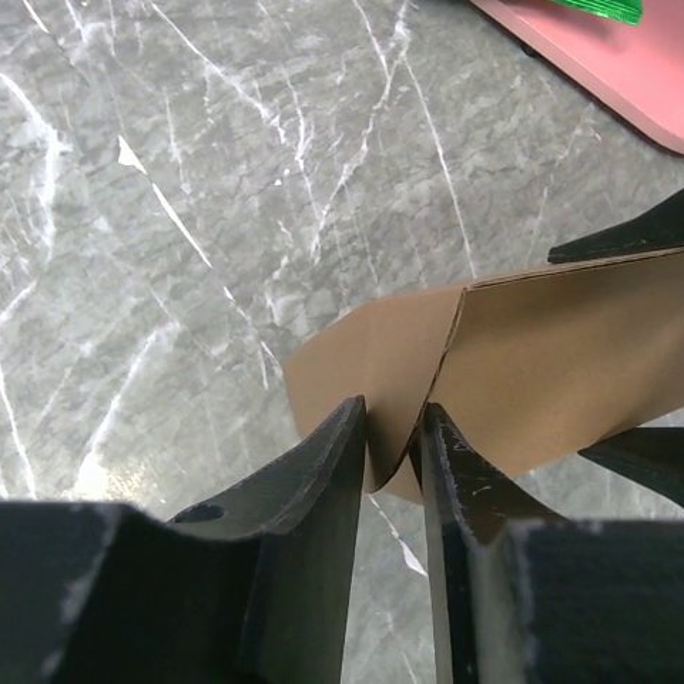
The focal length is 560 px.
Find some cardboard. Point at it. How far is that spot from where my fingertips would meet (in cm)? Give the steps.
Where the fingertips would meet: at (393, 412), depth ≈ 14.9 cm
Cardboard: at (549, 359), depth ≈ 17.8 cm
Forward = object depth − fingertip depth = 17.8 − 14.9 = 2.9 cm
Right of the fingertips ≈ 4.8 cm
Down from the fingertips ≈ -1.3 cm
Distance = √(forward² + right² + down²) = √(2.9² + 4.8² + (-1.3)²) = 5.8 cm
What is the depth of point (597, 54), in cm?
46.3
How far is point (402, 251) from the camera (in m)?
0.385
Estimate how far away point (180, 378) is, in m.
0.317
